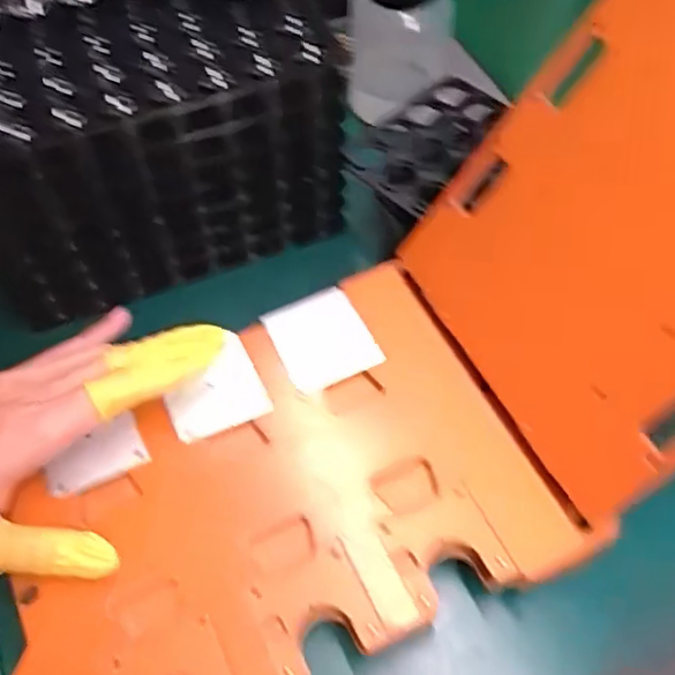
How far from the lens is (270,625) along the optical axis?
28.1 centimetres

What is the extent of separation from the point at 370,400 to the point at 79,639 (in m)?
0.161

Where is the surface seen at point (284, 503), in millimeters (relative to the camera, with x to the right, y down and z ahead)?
(-24, 74, 310)

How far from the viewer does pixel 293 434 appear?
1.076 feet

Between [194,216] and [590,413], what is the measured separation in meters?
0.224

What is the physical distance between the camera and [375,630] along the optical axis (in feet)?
0.907

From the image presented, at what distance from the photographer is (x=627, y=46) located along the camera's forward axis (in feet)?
0.937

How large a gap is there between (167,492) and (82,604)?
0.057 meters

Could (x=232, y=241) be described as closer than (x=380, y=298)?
No

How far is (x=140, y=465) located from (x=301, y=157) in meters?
0.179

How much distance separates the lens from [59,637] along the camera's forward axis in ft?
0.914

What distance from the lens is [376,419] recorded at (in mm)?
331

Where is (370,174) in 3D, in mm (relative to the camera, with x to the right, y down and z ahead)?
(18, -90, 397)

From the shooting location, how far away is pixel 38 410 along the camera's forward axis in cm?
30.2

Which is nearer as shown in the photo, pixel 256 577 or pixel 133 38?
pixel 256 577

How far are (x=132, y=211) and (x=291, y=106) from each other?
9.8 cm

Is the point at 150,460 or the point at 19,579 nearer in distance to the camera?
the point at 19,579

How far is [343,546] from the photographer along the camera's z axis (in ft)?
0.978

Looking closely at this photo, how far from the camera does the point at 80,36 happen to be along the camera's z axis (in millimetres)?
344

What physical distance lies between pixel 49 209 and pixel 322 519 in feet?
0.652

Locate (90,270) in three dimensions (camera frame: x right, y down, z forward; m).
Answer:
(-0.135, -0.036, 0.384)

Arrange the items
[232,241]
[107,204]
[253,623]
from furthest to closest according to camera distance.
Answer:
[232,241]
[107,204]
[253,623]

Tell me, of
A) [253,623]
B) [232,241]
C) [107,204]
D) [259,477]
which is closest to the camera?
[253,623]
